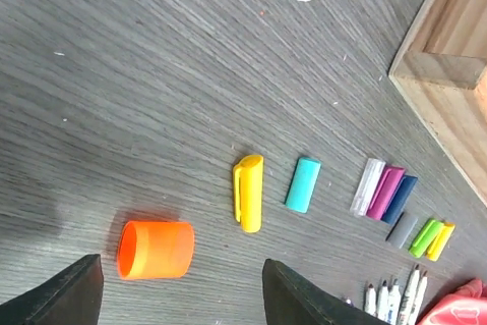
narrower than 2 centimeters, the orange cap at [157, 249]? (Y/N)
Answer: N
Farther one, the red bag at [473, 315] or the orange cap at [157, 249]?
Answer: the red bag
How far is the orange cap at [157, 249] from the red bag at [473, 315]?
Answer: 51.7 centimeters
